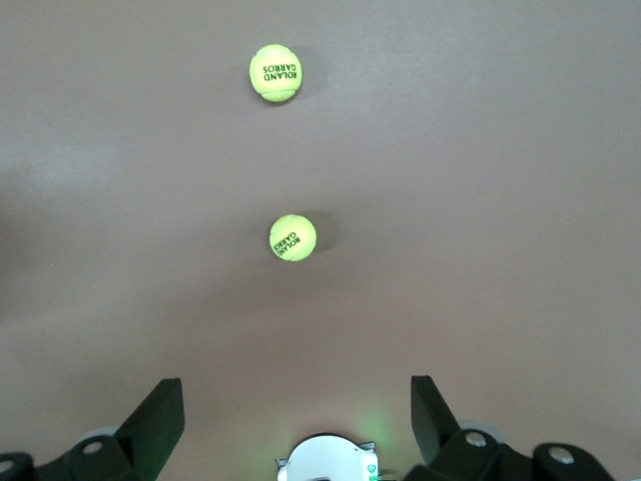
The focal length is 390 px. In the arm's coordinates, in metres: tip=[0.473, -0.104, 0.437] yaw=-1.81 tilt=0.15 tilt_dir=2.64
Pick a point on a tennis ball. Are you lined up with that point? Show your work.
Tennis ball: at (274, 67)
Going straight down, the gripper lands at: (323, 207)
Error right in the picture ~ -0.056 m
Error up in the picture ~ 0.187 m
Picture right, in the arm's axes = (cos(yaw), sin(yaw)) = (cos(-1.81), sin(-1.81)) = (-0.237, -0.972)
Picture up, in the arm's axes = (-sin(yaw), cos(yaw)) = (0.972, -0.237)
Move = error right * picture right + error up * picture up = -0.056 * (-0.237, -0.972) + 0.187 * (0.972, -0.237) = (0.195, 0.010) m
Target = tip + move = (0.473, -0.104) + (0.195, 0.010) = (0.668, -0.094) m
Length of the move = sqrt(0.195**2 + 0.010**2) = 0.195 m
Lined up (within 0.02 m)? 0.195 >= 0.02, so no
